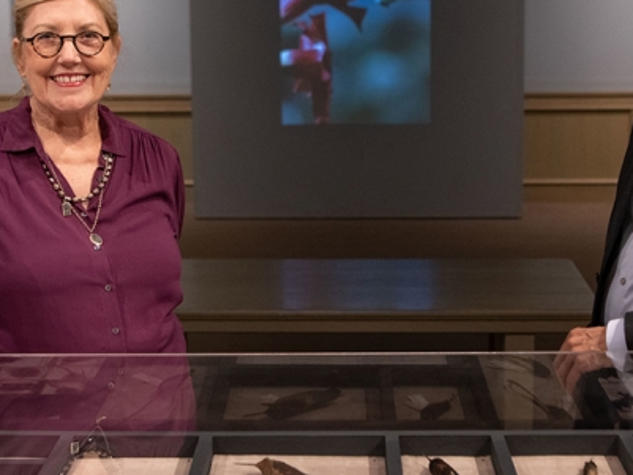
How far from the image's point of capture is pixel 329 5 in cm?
976

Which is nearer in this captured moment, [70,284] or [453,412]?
[453,412]

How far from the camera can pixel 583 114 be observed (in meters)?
10.3

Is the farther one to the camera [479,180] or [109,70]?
[479,180]

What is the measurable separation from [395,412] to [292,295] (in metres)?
3.21

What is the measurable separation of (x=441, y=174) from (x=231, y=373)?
26.2 feet

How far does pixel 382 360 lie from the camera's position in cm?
217

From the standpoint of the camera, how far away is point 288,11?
9.78 meters

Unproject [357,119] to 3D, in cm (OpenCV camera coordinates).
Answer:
(34, -98, 996)

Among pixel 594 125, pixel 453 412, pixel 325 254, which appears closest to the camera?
pixel 453 412

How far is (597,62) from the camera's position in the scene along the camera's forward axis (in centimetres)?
1020

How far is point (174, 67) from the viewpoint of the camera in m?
10.4

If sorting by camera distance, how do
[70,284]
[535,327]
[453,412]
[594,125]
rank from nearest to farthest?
[453,412]
[70,284]
[535,327]
[594,125]

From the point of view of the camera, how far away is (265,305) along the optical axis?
5.02 metres

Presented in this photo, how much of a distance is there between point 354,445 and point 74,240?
0.86 m

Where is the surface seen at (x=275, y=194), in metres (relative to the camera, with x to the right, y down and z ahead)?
(-0.34, -0.36, 10.08)

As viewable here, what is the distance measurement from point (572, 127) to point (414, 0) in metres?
1.83

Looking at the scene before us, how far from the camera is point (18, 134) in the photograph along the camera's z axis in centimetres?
251

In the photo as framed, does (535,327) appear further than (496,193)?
No

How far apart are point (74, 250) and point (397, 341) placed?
361cm

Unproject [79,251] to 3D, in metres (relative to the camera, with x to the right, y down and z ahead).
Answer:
(-0.48, 0.03, 2.46)

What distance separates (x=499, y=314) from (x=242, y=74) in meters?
5.45

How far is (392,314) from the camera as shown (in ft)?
16.1
